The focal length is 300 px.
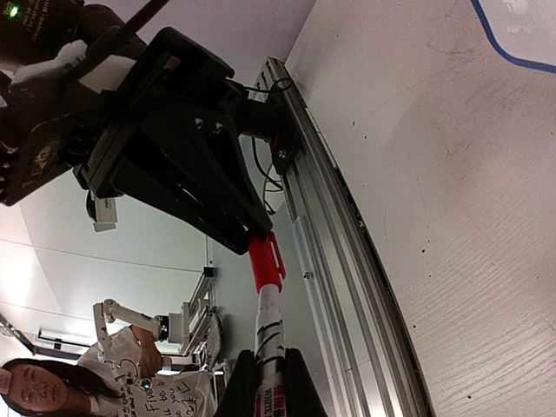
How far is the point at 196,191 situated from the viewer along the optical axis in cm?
15.1

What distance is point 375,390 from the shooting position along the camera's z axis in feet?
0.721

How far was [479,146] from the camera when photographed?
0.596 ft

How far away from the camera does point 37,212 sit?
1164 mm

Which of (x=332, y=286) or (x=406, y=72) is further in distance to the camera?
(x=332, y=286)

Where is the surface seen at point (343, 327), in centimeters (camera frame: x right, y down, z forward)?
(7.2, 12.0, 28.2)

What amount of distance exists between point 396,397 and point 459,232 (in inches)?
5.61

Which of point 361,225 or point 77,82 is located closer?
point 77,82

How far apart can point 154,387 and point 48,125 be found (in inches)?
42.56

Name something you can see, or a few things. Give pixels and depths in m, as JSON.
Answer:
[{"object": "cap", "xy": [265, 259], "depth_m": 0.136}]

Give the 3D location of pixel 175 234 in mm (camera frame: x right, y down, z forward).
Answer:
(-491, 132, 1473)

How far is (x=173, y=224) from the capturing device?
139.7 centimetres

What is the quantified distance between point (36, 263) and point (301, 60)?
1893mm

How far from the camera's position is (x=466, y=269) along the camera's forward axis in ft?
0.591

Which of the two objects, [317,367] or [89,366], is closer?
[317,367]

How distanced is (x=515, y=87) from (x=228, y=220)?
21.5cm

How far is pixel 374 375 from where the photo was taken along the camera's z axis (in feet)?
0.743

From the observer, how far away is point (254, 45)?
1.868ft
